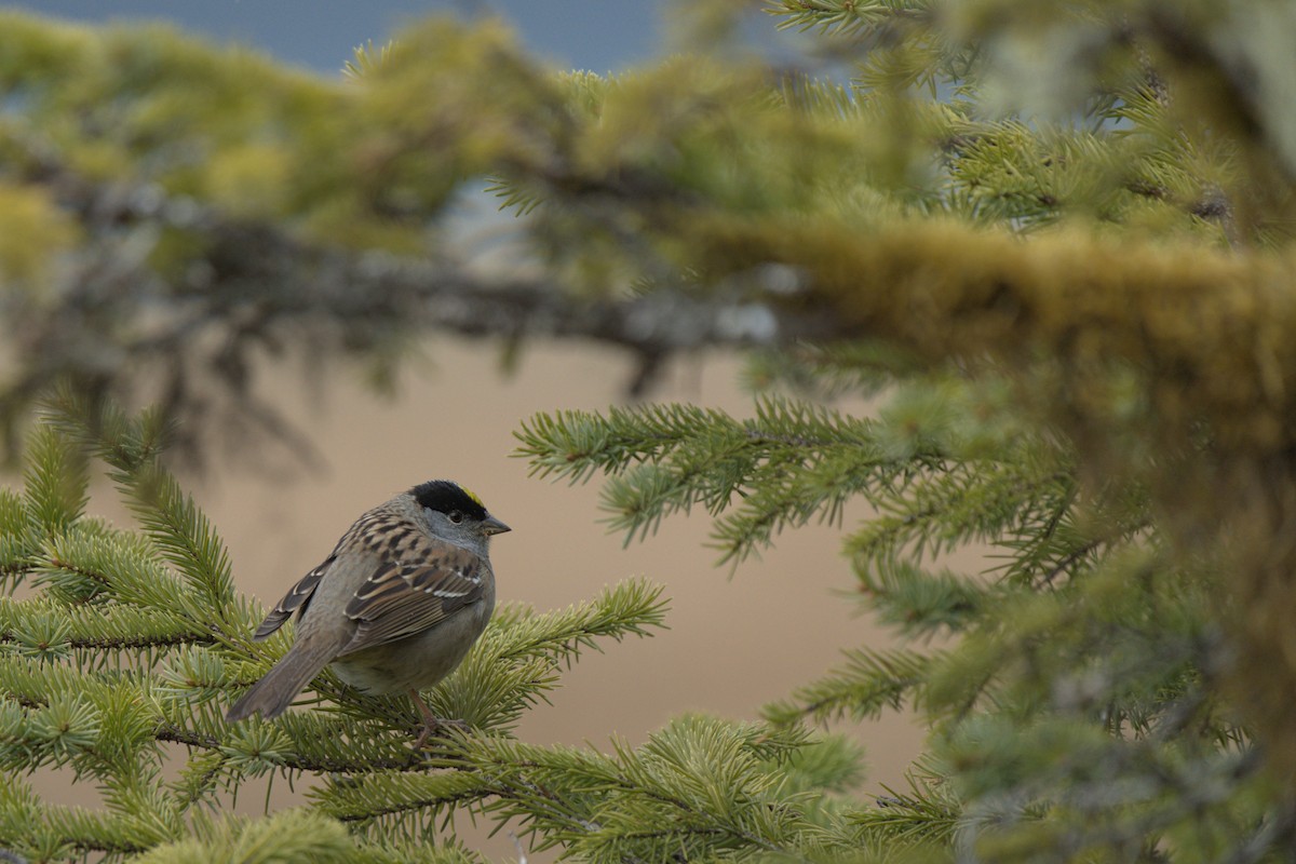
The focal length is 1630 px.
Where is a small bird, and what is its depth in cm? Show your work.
Pixel: (389, 603)
Endpoints: (231, 721), (490, 514)
Size in pixels = sqrt((490 - 231)^2 + (721 - 514)^2) = 332 px
Actual size: about 12.8 cm
Distance = focal length * actual size / size in pixels = 1630 * 12.8 / 332 = 62.8 cm
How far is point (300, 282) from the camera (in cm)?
33.9
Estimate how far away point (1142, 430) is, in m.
0.358
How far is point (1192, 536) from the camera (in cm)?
36.2
